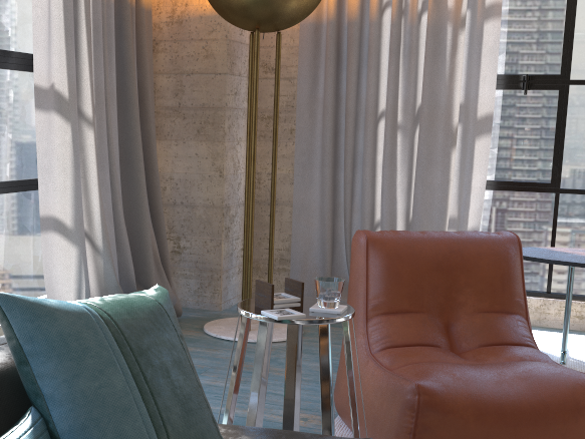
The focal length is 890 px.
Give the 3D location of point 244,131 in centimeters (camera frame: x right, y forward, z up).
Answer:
(-31, 570, 56)

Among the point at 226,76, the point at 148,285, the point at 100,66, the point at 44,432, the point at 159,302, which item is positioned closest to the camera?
the point at 44,432

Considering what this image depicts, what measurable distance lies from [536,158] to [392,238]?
2.28m

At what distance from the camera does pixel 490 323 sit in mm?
3426

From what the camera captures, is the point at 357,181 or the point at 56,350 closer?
the point at 56,350

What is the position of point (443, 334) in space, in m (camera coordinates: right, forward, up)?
(0.56, 3.39, -0.43)

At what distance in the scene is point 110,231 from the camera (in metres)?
4.64

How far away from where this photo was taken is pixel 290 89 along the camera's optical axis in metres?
5.79

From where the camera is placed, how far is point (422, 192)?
17.3 ft

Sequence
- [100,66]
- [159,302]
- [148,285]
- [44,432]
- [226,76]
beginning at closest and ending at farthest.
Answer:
1. [44,432]
2. [159,302]
3. [100,66]
4. [148,285]
5. [226,76]

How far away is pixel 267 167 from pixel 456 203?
4.12ft

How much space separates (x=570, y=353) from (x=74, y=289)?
2.60m

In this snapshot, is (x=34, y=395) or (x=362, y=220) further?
(x=362, y=220)

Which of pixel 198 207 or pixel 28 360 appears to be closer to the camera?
pixel 28 360

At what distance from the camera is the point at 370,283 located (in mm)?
3415

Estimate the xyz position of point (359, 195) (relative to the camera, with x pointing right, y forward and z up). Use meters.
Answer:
(0.41, 5.53, 0.14)

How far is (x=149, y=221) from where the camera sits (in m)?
4.86

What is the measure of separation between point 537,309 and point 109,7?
9.95ft

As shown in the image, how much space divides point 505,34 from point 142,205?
7.76ft

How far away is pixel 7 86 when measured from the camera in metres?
4.23

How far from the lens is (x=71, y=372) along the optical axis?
5.34 ft

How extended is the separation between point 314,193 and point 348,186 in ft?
0.82

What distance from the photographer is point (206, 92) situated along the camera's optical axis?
5.41m
